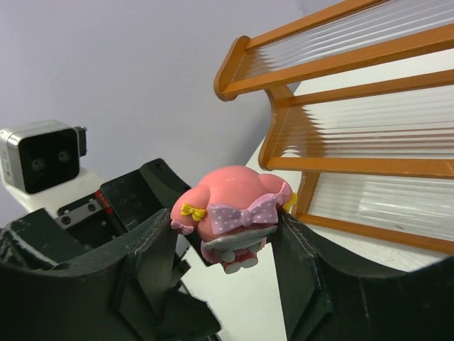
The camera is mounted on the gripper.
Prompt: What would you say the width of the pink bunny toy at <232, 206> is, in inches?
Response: Approximately 1.5 in.

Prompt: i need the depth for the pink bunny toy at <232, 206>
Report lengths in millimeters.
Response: Approximately 116 mm.

